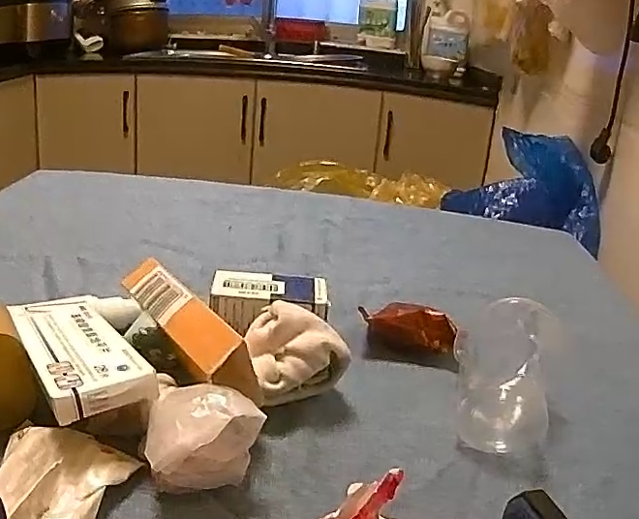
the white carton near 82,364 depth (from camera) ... 0.260 m
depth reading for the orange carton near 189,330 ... 0.283 m
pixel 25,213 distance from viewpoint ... 0.570 m
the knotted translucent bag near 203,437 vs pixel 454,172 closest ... the knotted translucent bag near 203,437
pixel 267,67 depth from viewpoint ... 1.678 m
